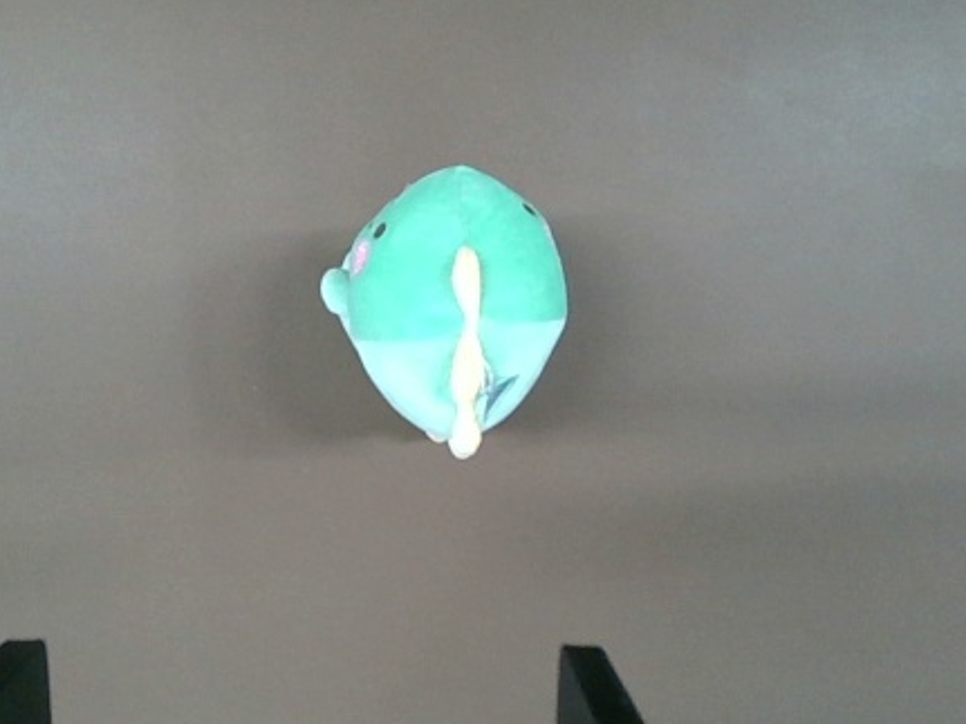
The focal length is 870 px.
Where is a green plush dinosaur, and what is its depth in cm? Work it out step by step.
Position in the image: (444, 292)
Opposite edges: (376, 384), (538, 213)
Apparent size = √((538 - 376)² + (384 - 213)²) = 236 px
True size ≈ 10.9 cm
Distance = focal length · true size / apparent size = 870 · 10.9 / 236 = 40.2 cm
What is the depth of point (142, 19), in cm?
53.6
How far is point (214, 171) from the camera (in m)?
0.547
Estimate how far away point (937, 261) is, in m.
0.543
